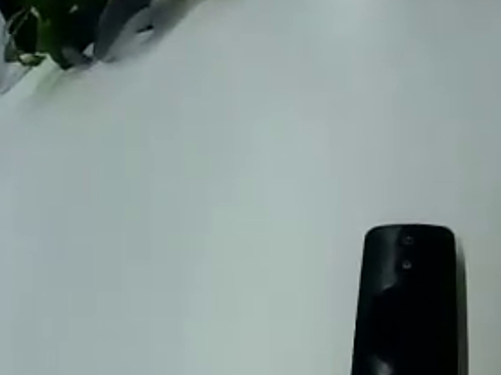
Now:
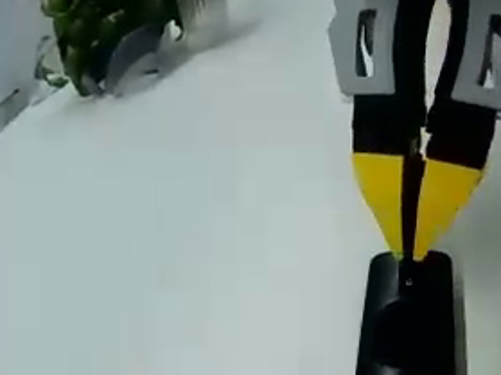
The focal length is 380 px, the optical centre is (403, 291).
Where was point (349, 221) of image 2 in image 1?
[497, 195]
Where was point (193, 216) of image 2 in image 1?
[291, 195]
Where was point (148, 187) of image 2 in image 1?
[204, 162]
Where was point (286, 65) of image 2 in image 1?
[321, 7]
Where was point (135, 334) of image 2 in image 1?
[270, 362]
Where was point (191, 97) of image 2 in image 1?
[214, 50]
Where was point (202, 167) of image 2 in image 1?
[274, 132]
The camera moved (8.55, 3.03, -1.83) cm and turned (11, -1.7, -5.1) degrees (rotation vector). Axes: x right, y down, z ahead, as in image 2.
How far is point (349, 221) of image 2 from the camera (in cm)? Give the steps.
In image 1: (497, 195)
Lens distortion: small
With the camera's turn undone = (497, 195) rotated by (-11, 1.7, 5.1) degrees = (511, 278)
Parallax in x = 511 - 349 = 162 px
Pixels from centre = 511 - 403 = 108 px
Depth = (focal length * move right - pixels from centre * move ahead) / parallax = (380 * 8.55 - 108 * (-1.83)) / 162 = (3249 - (-197.64)) / 162 = 3446.64 / 162 = 21.3 cm
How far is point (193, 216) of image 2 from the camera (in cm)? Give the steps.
In image 1: (291, 195)
Lens distortion: too large to triangulate
Depth by eye ≈ 21.3 cm
